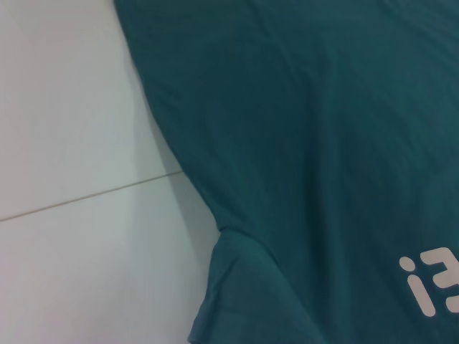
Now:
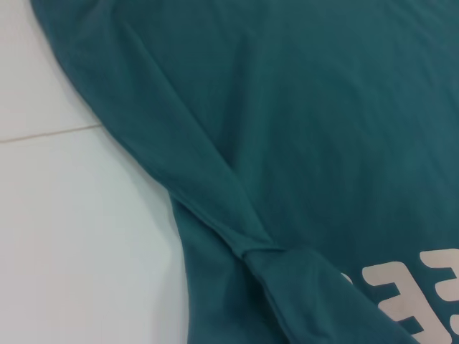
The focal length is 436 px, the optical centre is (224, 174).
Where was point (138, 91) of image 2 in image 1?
[244, 131]
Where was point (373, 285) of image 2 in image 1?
[428, 264]
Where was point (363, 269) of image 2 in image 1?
[421, 253]
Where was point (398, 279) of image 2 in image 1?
[445, 259]
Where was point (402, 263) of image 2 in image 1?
[447, 248]
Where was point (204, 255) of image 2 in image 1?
[311, 247]
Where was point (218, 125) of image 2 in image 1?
[305, 154]
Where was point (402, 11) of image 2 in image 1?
[434, 49]
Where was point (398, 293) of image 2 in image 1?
[445, 269]
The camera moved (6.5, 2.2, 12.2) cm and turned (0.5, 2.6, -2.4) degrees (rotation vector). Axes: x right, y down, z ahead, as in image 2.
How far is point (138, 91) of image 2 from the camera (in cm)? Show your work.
Same point in image 1: (244, 131)
Lens distortion: small
With the camera's turn undone = (244, 131) rotated by (-0.5, -2.6, 2.4) degrees = (226, 135)
Shift in x = 226 - 138 = 88 px
Pixels from centre = 226 - 224 = 2 px
Depth = (focal length * move right - pixels from centre * move ahead) / shift = (436 * 6.5 - 2 * 12.2) / 88 = (2834 - 24.4) / 88 = 2809.6 / 88 = 31.9 cm
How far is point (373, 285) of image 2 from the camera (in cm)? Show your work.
Same point in image 1: (428, 264)
Lens distortion: small
With the camera's turn undone = (428, 264) rotated by (-0.5, -2.6, 2.4) degrees = (401, 274)
Shift in x = 401 - 373 = 28 px
Pixels from centre = 401 - 224 = 177 px
Depth = (focal length * move right - pixels from centre * move ahead) / shift = (436 * 6.5 - 177 * 12.2) / 28 = (2834 - 2159.4) / 28 = 674.6 / 28 = 24.1 cm
